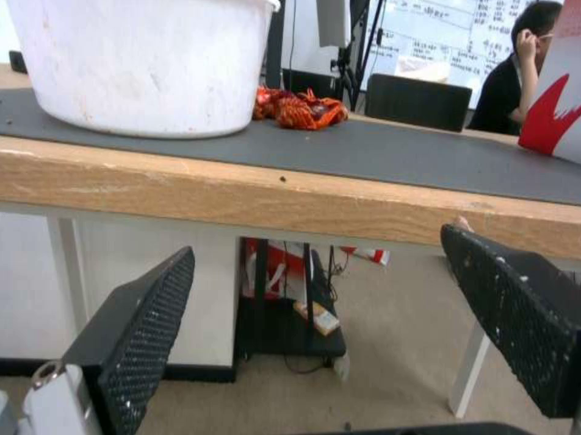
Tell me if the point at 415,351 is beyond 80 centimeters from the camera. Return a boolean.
True

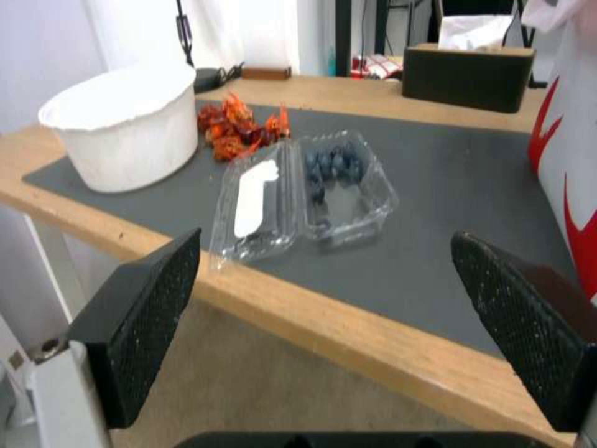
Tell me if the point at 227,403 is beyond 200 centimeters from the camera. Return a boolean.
False

